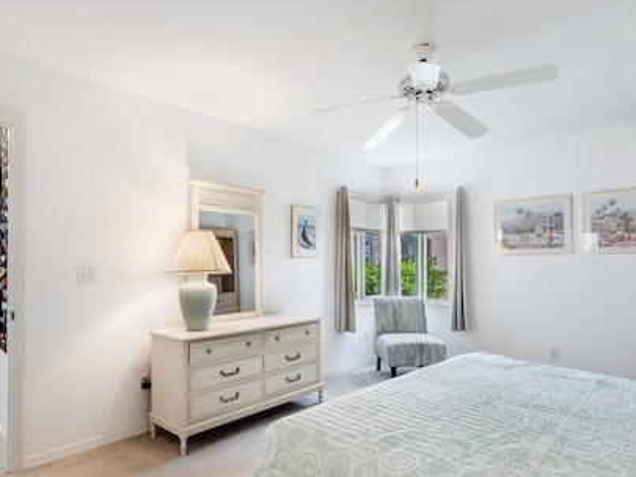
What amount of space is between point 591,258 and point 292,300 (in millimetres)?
2922

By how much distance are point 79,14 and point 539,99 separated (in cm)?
306

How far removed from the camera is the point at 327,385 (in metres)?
4.27

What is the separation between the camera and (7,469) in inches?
97.8

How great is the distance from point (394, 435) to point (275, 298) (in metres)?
2.71

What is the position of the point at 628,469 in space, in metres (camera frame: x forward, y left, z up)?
(1.26, -0.95, -0.71)

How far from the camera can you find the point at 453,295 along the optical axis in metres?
4.80

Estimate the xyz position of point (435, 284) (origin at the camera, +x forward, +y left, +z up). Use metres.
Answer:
(5.28, -1.47, -0.59)

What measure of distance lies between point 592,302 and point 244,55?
379 cm

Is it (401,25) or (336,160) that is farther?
(336,160)

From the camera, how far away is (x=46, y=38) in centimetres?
239

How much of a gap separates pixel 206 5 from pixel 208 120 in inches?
64.5

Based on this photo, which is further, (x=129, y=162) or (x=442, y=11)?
(x=129, y=162)

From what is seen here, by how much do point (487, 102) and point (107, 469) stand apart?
12.0 feet

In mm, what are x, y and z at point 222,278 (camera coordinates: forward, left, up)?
(3595, 815, -347)

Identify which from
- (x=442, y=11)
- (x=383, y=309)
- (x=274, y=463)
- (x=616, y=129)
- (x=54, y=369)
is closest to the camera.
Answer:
(x=274, y=463)

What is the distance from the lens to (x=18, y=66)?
2659mm

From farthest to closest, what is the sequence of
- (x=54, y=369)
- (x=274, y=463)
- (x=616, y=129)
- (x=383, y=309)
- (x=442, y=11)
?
(x=383, y=309) → (x=616, y=129) → (x=54, y=369) → (x=442, y=11) → (x=274, y=463)

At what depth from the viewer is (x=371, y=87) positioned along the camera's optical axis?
118 inches

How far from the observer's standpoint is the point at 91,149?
2966mm

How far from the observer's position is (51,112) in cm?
279

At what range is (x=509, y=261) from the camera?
4.58 metres
